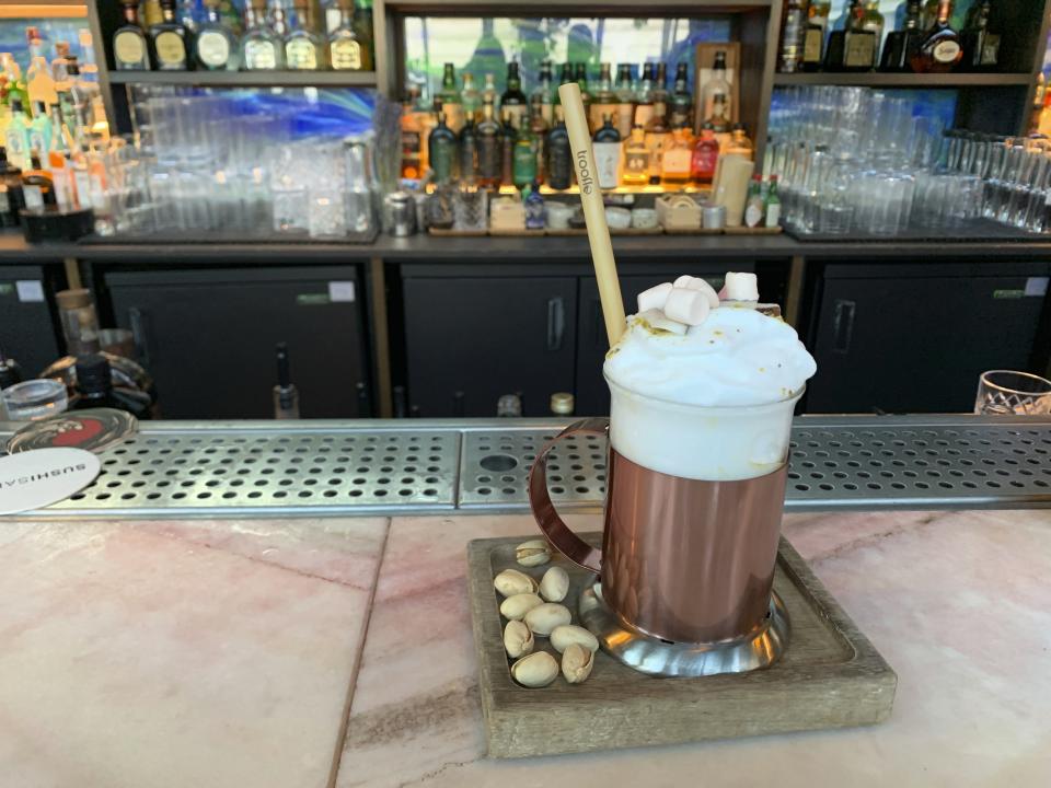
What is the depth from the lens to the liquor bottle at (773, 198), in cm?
293.6
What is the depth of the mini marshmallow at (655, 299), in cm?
58.8
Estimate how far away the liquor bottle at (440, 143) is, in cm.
316.0
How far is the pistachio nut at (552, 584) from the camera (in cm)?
68.9
